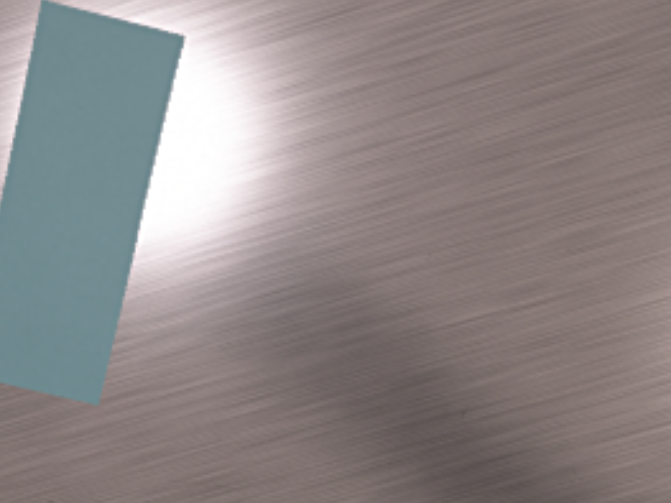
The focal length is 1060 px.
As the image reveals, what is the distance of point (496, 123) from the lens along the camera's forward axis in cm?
32.9

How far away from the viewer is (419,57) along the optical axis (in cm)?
32.3

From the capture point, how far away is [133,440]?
323mm

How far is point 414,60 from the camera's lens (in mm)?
323

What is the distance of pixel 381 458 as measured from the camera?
0.34 metres

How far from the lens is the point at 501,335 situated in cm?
33.7

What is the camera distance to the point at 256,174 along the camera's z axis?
0.32 meters
